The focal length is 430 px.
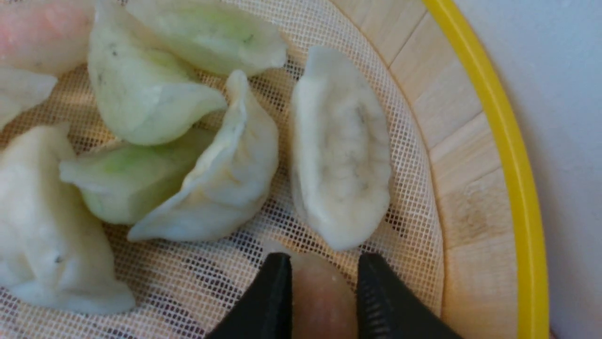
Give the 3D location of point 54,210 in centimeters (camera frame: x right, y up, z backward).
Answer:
(-5.7, -0.8, -10.0)

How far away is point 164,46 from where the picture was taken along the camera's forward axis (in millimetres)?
124

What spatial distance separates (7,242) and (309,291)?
0.236ft

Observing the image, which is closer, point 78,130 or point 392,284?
point 392,284

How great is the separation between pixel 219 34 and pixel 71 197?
62 millimetres

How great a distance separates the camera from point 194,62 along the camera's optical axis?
0.130m

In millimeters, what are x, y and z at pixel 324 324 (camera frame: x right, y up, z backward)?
(6, -38, -108)

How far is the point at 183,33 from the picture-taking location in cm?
12.5

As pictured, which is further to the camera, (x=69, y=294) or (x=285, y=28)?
(x=285, y=28)

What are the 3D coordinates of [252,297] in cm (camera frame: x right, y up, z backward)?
(-1.1, -2.7, -9.3)

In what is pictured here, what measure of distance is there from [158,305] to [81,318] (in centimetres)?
1.9

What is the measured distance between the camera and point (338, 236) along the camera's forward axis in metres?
0.117

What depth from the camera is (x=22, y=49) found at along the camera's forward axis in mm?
118

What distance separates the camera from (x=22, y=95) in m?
0.115

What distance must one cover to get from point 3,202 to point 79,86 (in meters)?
0.046

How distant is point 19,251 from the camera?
97mm

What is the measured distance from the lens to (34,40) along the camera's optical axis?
11.9cm

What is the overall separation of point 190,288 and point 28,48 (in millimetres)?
80

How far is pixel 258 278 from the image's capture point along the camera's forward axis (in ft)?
0.337

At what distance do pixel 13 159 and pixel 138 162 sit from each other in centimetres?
2.8
